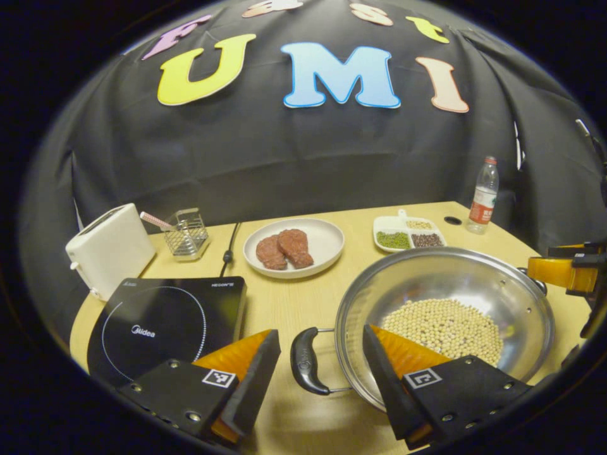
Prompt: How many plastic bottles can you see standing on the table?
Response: I can see one plastic bottle on the table.

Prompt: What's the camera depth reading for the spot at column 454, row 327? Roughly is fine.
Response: I'd say 0.17 meters.

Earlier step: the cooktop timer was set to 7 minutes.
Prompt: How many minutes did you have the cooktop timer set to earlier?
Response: The cooktop timer was set to 7 minutes.

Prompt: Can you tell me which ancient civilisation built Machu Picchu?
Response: Machu Picchu was built by the Inca civilisation.

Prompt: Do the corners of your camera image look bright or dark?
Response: The corners of the image are dark, almost black.

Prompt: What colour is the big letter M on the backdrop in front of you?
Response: The letter M is blue.

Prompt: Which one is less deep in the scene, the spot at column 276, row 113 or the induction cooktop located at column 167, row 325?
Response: The nearer one is the induction cooktop located at column 167, row 325.

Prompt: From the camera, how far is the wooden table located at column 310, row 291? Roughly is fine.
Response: 0.32 meters or so.

